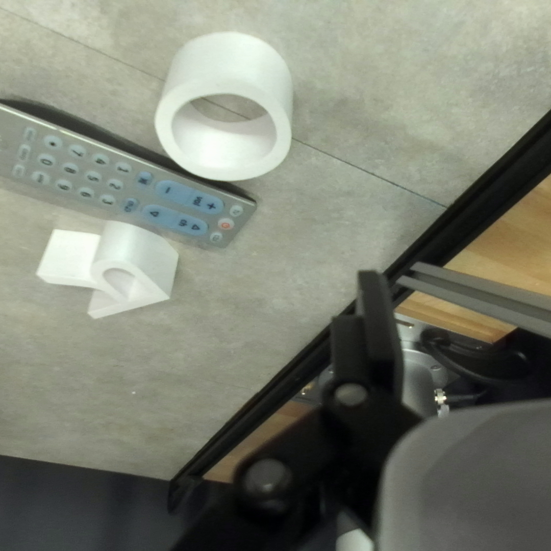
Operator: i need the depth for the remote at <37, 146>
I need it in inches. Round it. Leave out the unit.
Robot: 11
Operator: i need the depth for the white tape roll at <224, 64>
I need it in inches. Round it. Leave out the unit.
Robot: 10
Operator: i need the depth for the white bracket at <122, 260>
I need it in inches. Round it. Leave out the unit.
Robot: 14
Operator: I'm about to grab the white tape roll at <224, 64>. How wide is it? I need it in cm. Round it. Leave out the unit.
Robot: 6
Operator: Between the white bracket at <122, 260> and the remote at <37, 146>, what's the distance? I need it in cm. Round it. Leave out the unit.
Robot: 8
